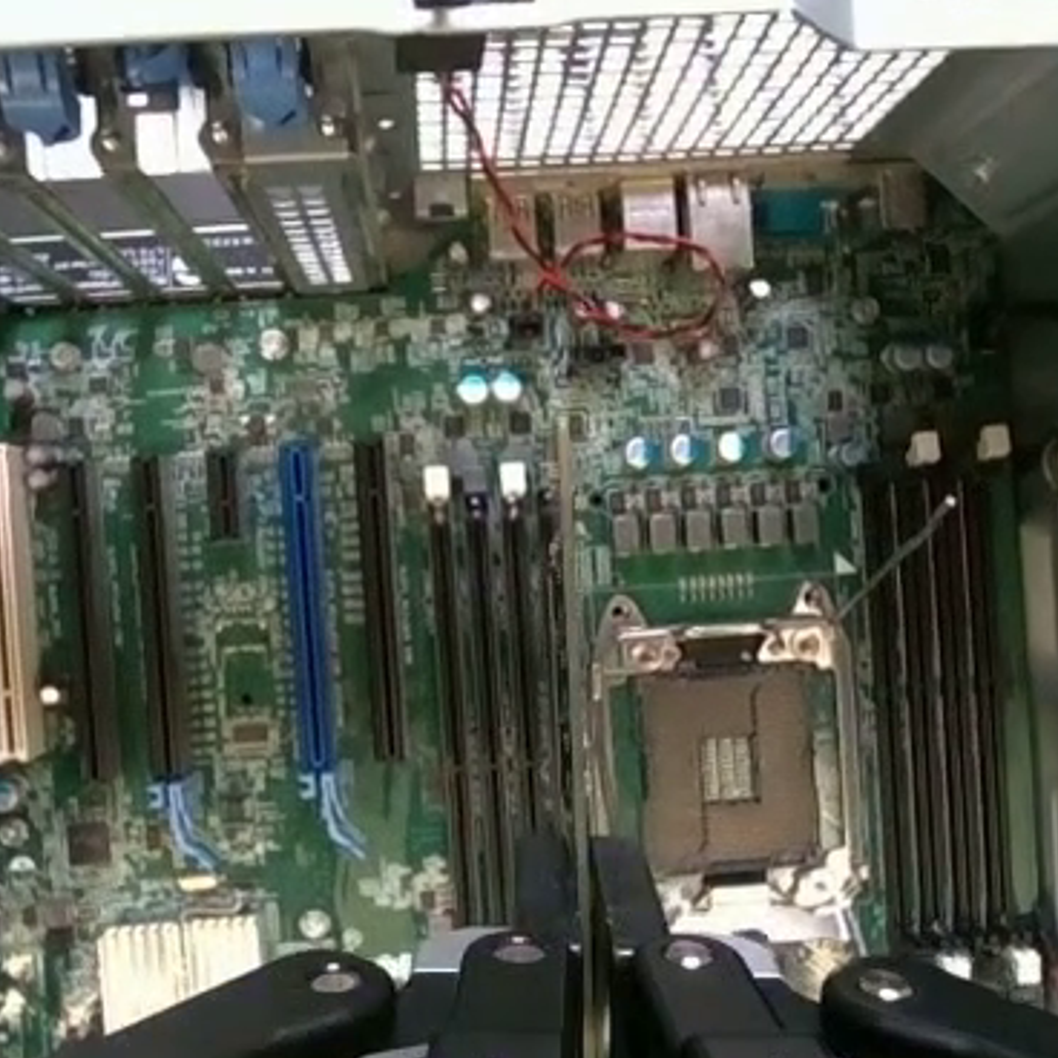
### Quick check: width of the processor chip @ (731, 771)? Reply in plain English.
The processor chip @ (731, 771) measures 48mm across.

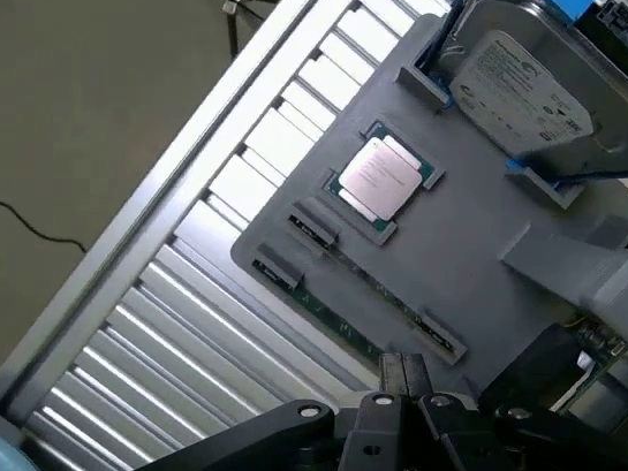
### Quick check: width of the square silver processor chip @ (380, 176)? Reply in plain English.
The square silver processor chip @ (380, 176) measures 42mm across.

